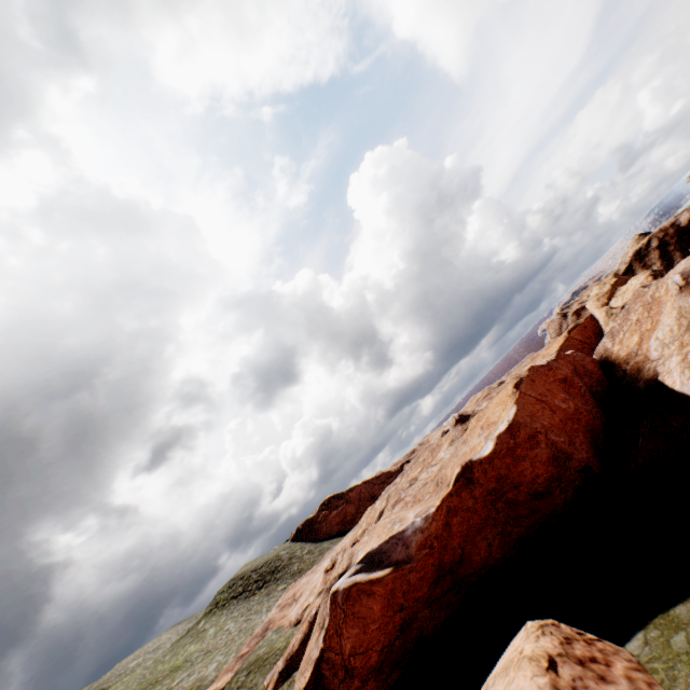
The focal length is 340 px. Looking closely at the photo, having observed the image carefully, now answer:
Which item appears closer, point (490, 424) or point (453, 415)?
point (490, 424)

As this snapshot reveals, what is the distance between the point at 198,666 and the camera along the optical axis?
35406 mm

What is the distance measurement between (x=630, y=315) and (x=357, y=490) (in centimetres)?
5098

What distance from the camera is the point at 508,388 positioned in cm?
2883

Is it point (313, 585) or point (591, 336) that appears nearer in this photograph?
point (313, 585)

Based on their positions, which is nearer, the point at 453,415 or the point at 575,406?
the point at 575,406

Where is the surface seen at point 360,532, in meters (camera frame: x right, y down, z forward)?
(1.48, 17.69, 32.62)

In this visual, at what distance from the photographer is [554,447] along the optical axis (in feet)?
79.7

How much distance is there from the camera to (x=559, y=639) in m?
13.3

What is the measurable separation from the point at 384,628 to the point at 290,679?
36.3 feet

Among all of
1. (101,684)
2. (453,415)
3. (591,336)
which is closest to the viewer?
(453,415)

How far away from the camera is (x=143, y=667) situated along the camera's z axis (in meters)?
46.7

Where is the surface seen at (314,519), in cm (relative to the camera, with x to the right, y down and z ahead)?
(-578, 3274, 6488)

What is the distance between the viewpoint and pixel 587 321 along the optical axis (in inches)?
2063

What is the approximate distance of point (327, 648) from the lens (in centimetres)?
1930

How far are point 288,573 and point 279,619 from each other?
53.8 feet

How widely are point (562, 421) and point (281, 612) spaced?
34.2 meters

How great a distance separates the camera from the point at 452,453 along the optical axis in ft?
104

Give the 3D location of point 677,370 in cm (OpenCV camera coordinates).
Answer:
(2440, 186, 2531)

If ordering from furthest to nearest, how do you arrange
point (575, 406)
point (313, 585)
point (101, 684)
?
1. point (101, 684)
2. point (313, 585)
3. point (575, 406)

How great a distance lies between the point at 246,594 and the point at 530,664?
5157cm

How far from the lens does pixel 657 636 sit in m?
13.0

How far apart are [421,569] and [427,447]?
116 ft
